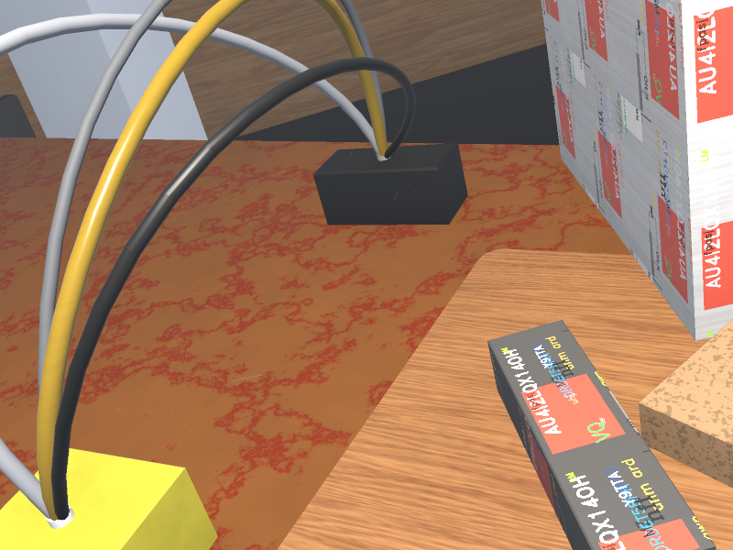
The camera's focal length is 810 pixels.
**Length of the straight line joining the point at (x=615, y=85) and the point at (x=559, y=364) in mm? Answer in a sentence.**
Measured point to point, the point at (x=615, y=85) and the point at (x=559, y=364) are 202mm apart.

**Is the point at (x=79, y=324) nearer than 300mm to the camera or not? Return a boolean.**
False

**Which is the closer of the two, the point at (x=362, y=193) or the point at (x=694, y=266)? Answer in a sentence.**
Of the point at (x=362, y=193) and the point at (x=694, y=266), the shallower in depth is the point at (x=694, y=266).

